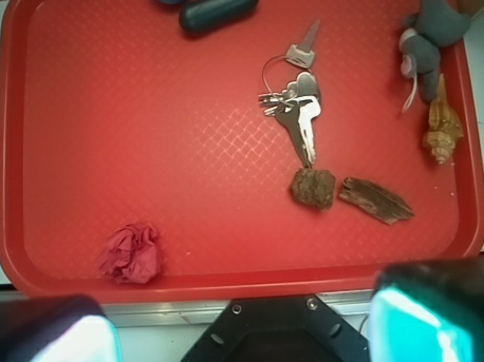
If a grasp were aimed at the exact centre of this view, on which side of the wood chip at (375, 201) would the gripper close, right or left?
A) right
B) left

B)

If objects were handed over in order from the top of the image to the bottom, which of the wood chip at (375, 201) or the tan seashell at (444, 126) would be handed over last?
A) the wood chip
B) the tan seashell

A)

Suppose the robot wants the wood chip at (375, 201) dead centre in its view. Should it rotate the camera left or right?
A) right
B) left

A)

